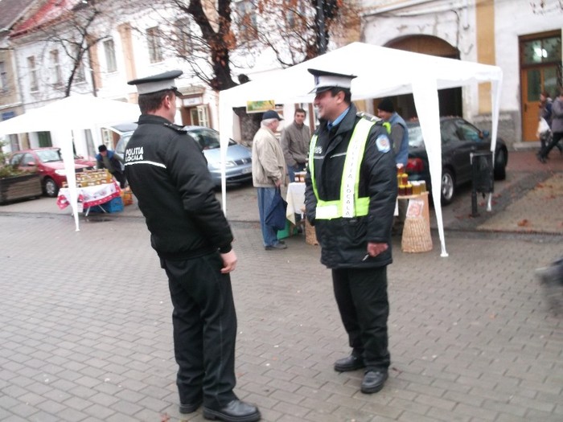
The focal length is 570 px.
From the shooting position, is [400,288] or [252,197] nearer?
[400,288]

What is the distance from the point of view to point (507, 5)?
1588cm

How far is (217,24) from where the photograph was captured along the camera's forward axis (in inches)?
635

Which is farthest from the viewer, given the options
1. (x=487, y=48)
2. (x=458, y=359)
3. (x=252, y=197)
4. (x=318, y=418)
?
(x=487, y=48)

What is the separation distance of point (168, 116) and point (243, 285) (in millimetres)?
3439

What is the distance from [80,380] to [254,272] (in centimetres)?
305

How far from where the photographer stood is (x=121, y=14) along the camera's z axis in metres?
22.7

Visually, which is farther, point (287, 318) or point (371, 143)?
point (287, 318)

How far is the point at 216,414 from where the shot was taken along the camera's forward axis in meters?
3.48

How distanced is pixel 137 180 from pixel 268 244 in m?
4.95

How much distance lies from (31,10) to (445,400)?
34.6 metres

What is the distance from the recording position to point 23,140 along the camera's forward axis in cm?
3641

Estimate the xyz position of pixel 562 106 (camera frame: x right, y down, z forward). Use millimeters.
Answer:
(6312, -2348, 12695)

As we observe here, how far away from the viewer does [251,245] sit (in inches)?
339

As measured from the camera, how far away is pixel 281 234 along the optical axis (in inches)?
342

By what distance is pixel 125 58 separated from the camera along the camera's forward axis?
2805 cm

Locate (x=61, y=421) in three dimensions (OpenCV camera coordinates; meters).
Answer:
(-1.43, 1.37, 3.68)

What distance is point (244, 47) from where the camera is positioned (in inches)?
595

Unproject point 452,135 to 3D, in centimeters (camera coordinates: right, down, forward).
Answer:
(324, -143, 1072)

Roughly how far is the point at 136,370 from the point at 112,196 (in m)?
9.30

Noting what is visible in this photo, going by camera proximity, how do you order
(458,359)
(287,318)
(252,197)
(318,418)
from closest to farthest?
(318,418)
(458,359)
(287,318)
(252,197)

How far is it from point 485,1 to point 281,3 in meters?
6.79
